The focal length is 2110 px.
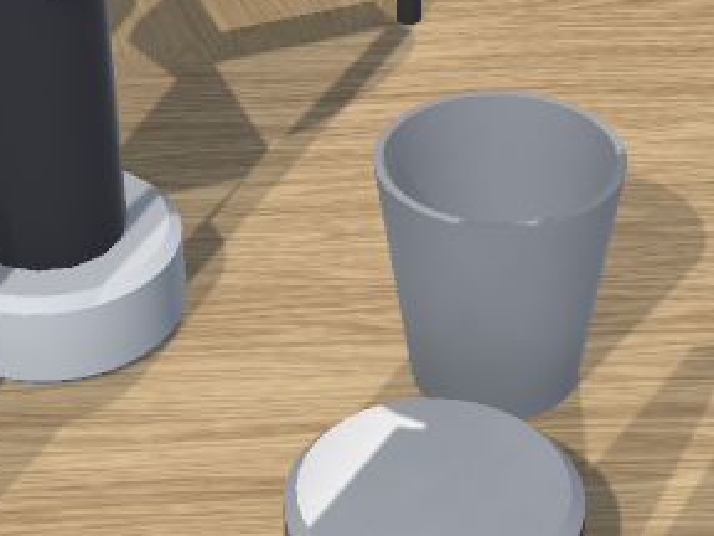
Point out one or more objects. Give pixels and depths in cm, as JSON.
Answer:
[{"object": "cup", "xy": [499, 279], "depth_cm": 62.7}]

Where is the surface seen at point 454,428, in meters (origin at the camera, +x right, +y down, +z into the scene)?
(0.028, 0.046, 0.615)

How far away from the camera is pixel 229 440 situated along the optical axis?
0.666 meters

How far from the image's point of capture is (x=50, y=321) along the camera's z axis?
671 mm

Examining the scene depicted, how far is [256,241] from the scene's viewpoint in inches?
29.65

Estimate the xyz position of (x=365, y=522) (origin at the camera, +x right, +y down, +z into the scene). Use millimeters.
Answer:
(2, 70, 583)

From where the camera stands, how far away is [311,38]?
2.856 ft

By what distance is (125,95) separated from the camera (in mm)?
836

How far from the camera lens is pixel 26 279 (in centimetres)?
67.7

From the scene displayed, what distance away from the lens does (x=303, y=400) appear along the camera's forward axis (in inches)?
26.80

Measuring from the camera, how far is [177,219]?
0.708 m
